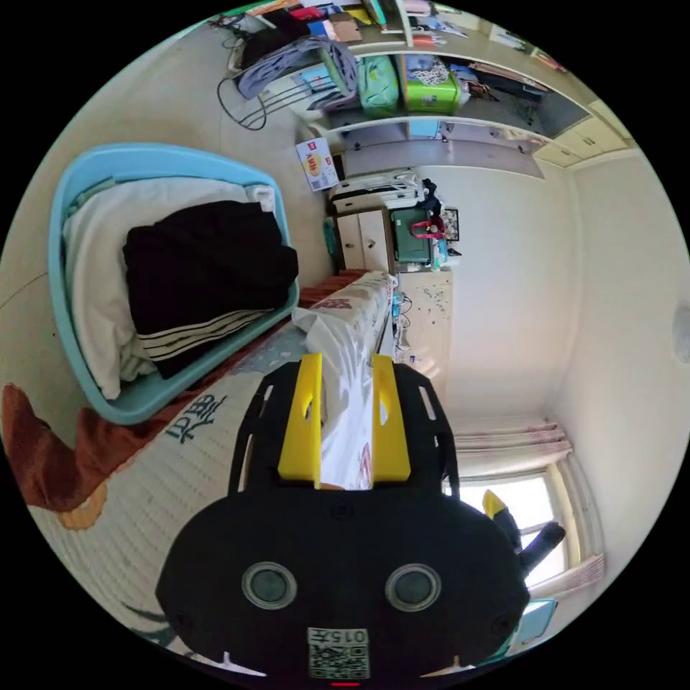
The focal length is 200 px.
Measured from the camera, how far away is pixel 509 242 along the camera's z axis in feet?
5.72

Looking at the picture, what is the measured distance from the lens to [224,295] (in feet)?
1.17

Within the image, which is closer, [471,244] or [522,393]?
[471,244]

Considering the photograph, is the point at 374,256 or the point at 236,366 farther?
the point at 374,256

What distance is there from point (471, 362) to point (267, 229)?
9.446 feet

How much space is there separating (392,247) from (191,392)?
6.358 feet

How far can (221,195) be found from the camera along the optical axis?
0.35m

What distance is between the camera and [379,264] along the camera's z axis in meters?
1.70

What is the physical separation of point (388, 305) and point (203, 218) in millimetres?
1315

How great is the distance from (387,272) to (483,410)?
8.829 ft

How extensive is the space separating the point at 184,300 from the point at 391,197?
189.7cm

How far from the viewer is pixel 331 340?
0.35 meters

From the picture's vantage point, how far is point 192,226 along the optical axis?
0.26 metres

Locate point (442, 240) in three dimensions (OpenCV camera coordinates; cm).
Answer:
(98.6, -114.2, 176.4)

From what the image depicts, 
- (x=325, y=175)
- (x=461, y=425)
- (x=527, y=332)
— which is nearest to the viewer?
(x=325, y=175)

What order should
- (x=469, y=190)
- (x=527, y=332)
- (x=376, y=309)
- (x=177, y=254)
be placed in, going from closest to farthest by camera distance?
(x=177, y=254), (x=376, y=309), (x=469, y=190), (x=527, y=332)

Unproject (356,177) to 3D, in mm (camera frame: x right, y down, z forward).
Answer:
(94, -1622, 1476)

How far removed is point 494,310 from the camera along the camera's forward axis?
2.15m

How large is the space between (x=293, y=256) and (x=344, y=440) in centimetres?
51.3

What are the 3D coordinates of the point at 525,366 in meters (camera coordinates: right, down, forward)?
(2.625, 0.228, 2.278)

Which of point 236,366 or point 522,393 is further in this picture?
point 522,393

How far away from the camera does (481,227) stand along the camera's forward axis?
1785 mm

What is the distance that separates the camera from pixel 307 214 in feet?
4.50
